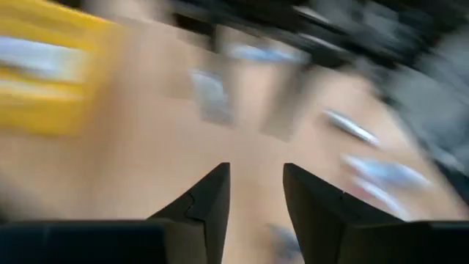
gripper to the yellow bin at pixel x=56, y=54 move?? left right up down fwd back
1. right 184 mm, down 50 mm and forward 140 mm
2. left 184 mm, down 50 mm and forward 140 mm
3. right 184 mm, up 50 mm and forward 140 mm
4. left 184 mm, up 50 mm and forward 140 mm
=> 4.
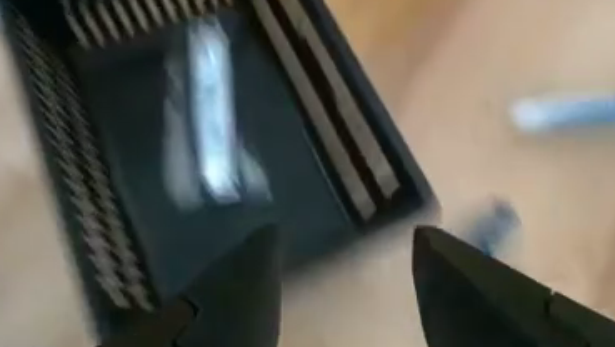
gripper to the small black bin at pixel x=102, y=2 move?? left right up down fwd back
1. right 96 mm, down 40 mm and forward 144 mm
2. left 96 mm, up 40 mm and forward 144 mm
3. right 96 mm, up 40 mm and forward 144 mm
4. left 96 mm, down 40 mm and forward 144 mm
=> 2.
